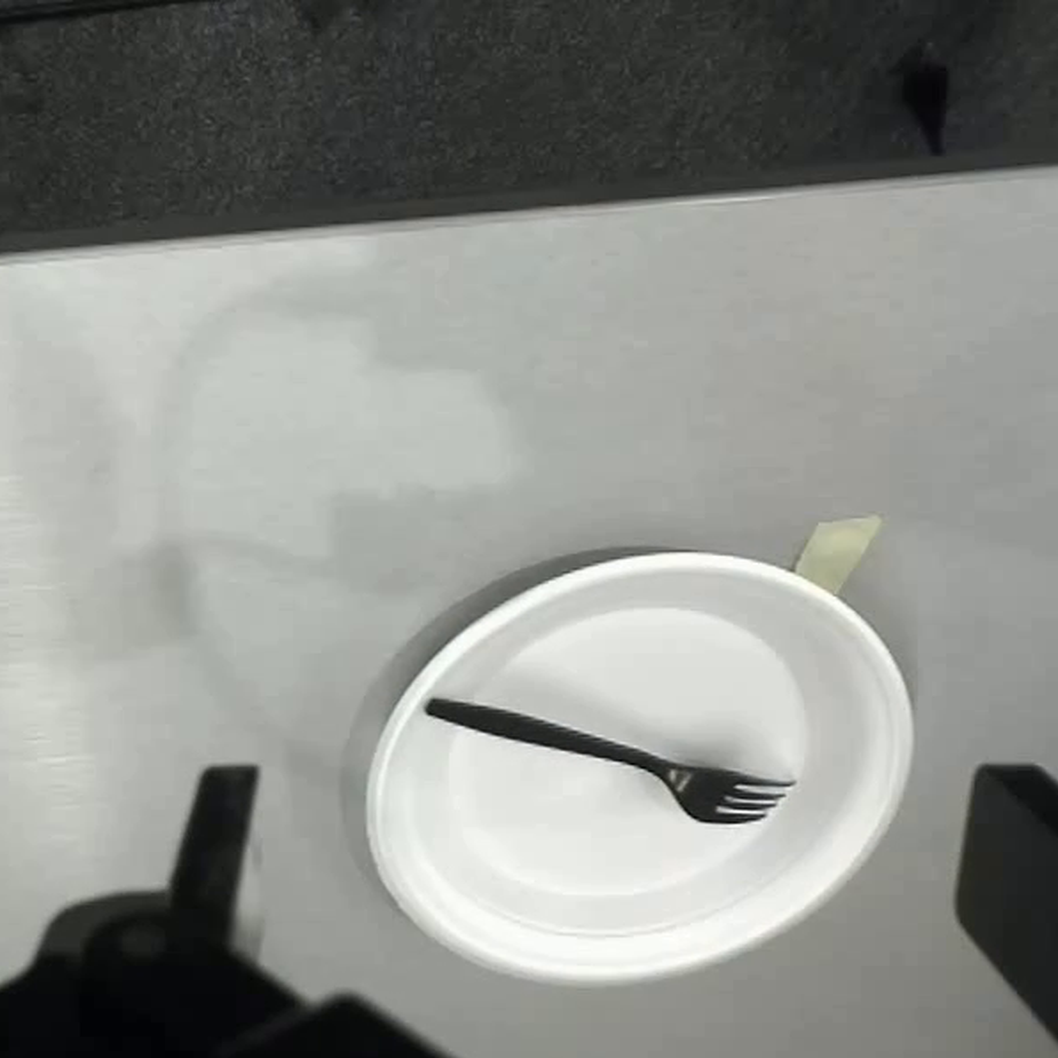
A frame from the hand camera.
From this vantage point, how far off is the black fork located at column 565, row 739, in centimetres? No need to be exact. 53 cm
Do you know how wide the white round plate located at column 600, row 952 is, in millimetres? 222 mm
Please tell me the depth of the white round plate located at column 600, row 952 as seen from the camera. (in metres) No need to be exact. 0.60 m
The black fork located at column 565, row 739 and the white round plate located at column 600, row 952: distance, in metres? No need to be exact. 0.13 m
